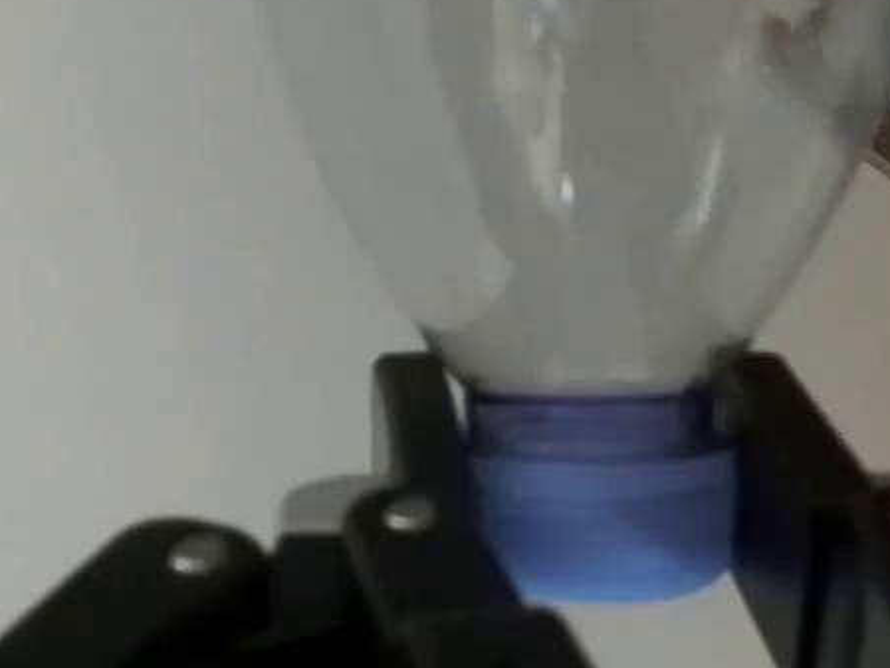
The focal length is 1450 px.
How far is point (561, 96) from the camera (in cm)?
14.3
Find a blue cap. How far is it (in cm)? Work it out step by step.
Position in the image: (601, 468)
Edge pixels: (603, 398), (604, 602)
Size in pixels = sqrt((604 - 603)**2 + (602 - 398)**2) = 204 px
Real size ~ 2.1 cm
Depth = focal length * real size / size in pixels = 1450 * 2.1 / 204 = 14.9 cm
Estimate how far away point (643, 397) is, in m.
0.155
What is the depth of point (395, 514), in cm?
12.6
